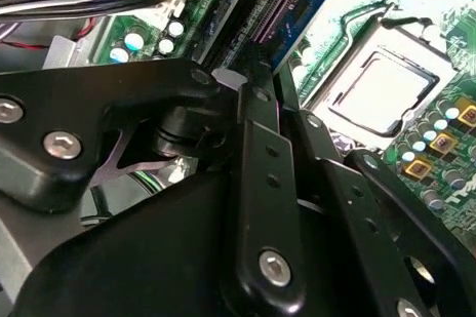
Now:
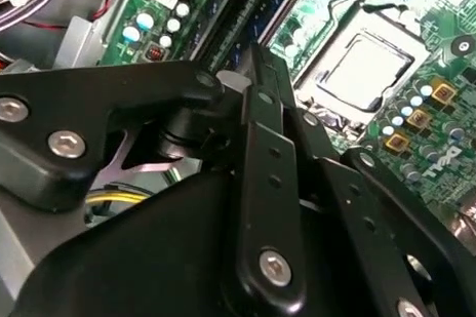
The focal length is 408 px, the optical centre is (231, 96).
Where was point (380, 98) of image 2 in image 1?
[399, 122]
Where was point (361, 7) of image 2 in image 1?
[379, 22]
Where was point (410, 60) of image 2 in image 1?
[434, 79]
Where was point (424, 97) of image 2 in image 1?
[449, 120]
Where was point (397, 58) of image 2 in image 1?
[419, 78]
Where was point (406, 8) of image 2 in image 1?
[431, 23]
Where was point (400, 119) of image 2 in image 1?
[422, 144]
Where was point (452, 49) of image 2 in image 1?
out of view
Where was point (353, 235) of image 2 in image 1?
on the gripper
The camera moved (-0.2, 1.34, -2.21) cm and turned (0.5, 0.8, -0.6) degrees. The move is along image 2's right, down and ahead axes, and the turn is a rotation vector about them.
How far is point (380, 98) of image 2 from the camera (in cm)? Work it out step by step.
In image 1: (399, 122)
Lens distortion: small
Corrected for the turn = (399, 122) rotated by (-0.5, -0.8, 0.6) degrees = (392, 127)
Disparity in y = 127 − 98 = 29 px
Pixels from centre = 127 − 96 = 31 px
Depth = (focal length × move down − pixels from centre × move ahead) ÷ disparity = (408 × 1.34 − 31 × (-2.21)) ÷ 29 = (546.72 − (-68.51)) ÷ 29 = 615.23 ÷ 29 = 21.2 cm
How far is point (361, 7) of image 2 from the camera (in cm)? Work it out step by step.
In image 1: (379, 22)
Lens distortion: small
Corrected for the turn = (379, 22) rotated by (-0.5, -0.8, 0.6) degrees = (373, 28)
Disparity in y = 28 − 7 = 21 px
Pixels from centre = 28 − 96 = -68 px
Depth = (focal length × move down − pixels from centre × move ahead) ÷ disparity = (408 × 1.34 − (-68) × (-2.21)) ÷ 21 = (546.72 − 150.28) ÷ 21 = 396.44 ÷ 21 = 18.9 cm
